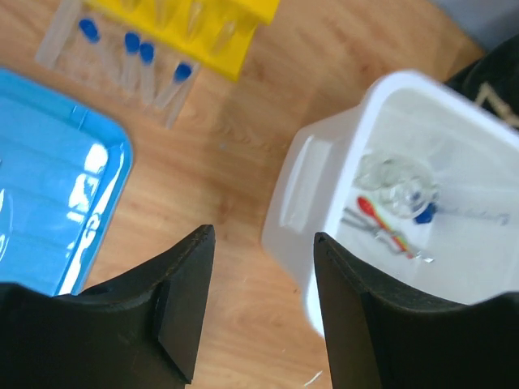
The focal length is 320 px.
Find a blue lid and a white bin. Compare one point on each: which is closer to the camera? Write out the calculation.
Blue lid: at (132, 40), depth ~ 26.7 cm
White bin: at (411, 117), depth ~ 31.4 cm
Depths: 26.7 < 31.4
Closer: blue lid
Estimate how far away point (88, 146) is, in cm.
33.2
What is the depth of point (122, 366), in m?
0.061
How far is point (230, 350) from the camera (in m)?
0.417
